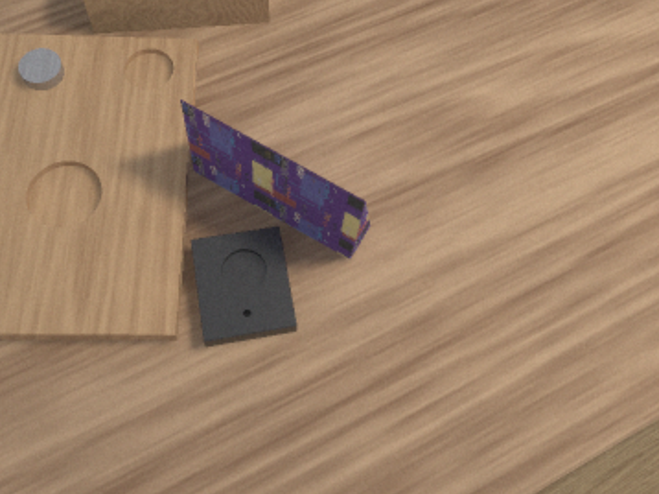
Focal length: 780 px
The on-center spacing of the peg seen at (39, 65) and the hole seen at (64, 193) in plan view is 3 inches.
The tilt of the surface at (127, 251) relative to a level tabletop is 0°.
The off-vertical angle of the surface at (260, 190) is 0°.
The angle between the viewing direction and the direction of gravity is 22°.
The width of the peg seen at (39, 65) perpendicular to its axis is 1 inch.
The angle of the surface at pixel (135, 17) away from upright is 0°.
